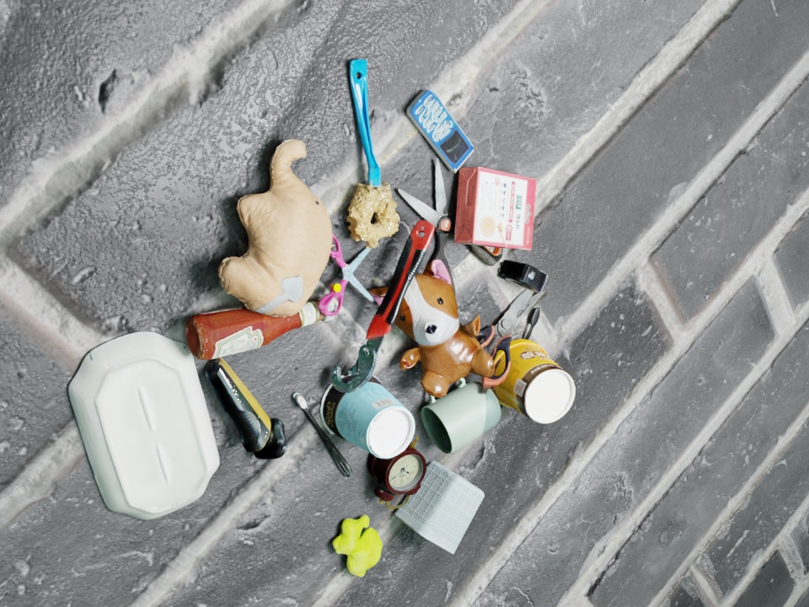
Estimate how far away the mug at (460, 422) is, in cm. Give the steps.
Opposite edges: (427, 435), (496, 396)
Actual span across the view ≈ 12.6 cm
Span in the image = √((496 − 427)² + (435 − 396)²) = 79 px
Focal length ≈ 770 px
Depth = focal length × actual span ÷ span in the image = 770 × 12.6 ÷ 79 = 122.8 cm
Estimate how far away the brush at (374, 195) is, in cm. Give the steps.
Opposite edges: (365, 59), (365, 243)
Actual span across the view ≈ 25.4 cm
Span in the image = 243 − 59 = 184 px
Depth = focal length × actual span ÷ span in the image = 770 × 25.4 ÷ 184 = 106.3 cm
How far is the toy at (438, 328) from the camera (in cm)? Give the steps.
Opposite edges: (438, 259), (488, 377)
Actual span across the view ≈ 18.9 cm
Span in the image = √((488 − 438)² + (377 − 259)²) = 128 px
Depth = focal length × actual span ÷ span in the image = 770 × 18.9 ÷ 128 = 113.7 cm
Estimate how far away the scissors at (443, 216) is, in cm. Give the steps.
Opposite edges: (432, 161), (504, 253)
Actual span across the view ≈ 17.8 cm
Span in the image = √((504 − 432)² + (253 − 161)²) = 117 px
Depth = focal length × actual span ÷ span in the image = 770 × 17.8 ÷ 117 = 117.1 cm
